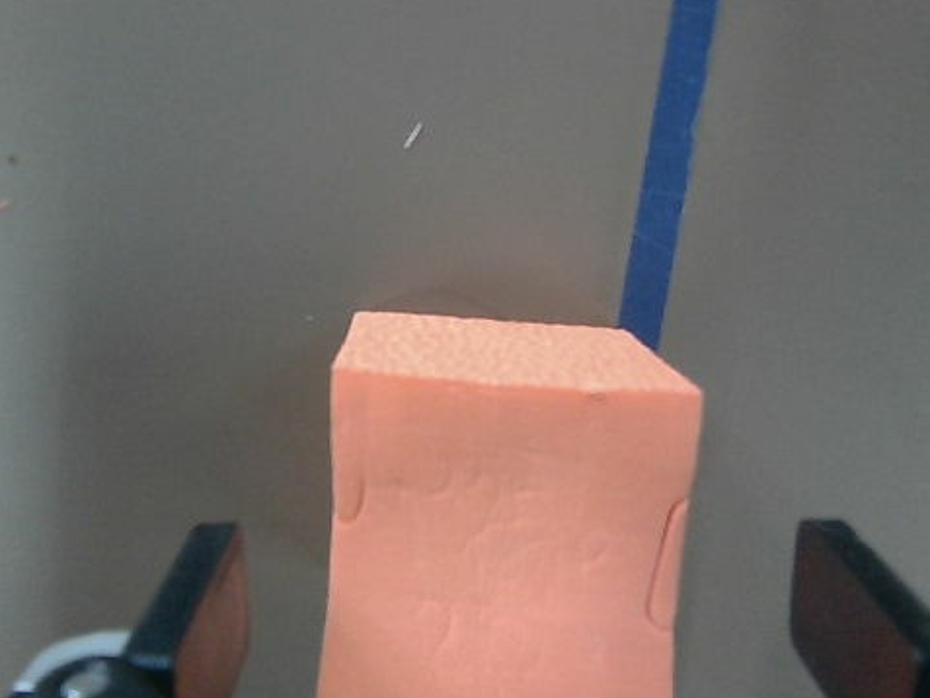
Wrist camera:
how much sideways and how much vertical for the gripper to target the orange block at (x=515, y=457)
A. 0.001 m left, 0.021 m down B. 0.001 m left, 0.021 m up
B
